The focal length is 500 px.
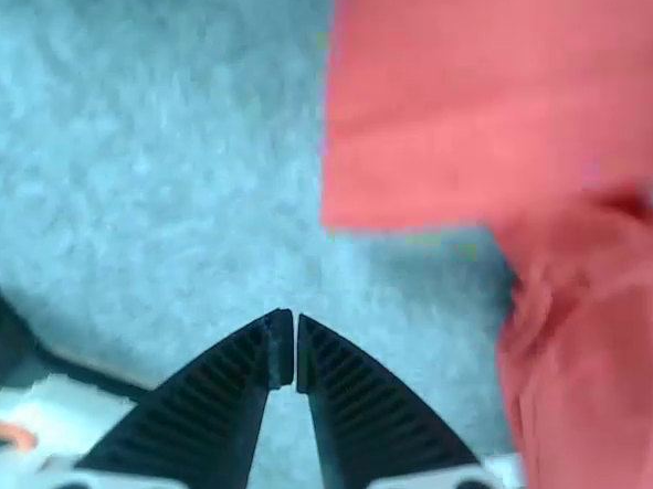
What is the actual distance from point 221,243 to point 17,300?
0.099 metres

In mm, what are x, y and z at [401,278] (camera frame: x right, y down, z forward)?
(25, 11, 163)

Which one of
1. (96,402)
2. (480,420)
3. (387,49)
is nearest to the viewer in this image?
(387,49)

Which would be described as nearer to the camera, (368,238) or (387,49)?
(387,49)

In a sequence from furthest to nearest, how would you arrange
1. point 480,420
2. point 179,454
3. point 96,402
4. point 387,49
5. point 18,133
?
point 96,402 > point 480,420 > point 18,133 > point 387,49 > point 179,454

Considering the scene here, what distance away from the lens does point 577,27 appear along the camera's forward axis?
0.111 meters

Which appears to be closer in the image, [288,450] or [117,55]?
[117,55]

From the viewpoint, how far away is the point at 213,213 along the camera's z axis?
15.9 cm

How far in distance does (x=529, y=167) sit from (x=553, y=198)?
0.039ft

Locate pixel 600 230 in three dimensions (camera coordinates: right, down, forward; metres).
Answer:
(0.075, -0.004, 0.137)

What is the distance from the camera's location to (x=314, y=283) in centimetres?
17.0

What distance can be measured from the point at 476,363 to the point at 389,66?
11.3 cm

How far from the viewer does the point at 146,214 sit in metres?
0.164

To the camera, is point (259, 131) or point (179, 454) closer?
point (179, 454)

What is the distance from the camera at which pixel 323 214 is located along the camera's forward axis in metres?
0.153

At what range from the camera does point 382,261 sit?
16.0cm

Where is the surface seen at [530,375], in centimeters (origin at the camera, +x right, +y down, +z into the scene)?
(6.7, 4.3, 16.3)

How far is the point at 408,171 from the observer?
0.456 feet

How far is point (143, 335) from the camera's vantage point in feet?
0.670

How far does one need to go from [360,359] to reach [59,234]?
0.123 metres

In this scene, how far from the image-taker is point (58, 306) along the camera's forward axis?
0.201 m

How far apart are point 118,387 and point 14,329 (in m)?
0.051

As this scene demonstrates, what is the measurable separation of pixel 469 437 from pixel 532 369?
6.5cm
